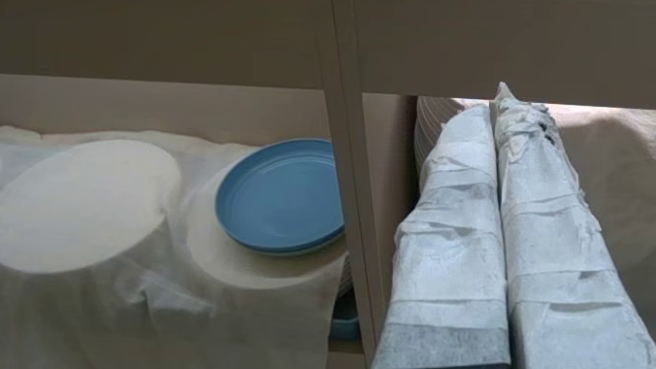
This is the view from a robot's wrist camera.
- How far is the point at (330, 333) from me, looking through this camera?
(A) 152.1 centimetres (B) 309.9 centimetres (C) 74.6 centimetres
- C
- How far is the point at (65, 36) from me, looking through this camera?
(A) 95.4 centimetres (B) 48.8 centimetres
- B
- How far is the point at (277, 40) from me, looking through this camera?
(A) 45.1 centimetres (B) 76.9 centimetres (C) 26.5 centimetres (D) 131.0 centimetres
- A
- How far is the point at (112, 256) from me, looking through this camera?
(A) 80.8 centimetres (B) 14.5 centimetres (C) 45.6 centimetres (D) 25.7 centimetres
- A
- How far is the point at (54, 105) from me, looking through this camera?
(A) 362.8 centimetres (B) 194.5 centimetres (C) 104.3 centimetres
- C
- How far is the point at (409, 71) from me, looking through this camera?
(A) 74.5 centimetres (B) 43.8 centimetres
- B
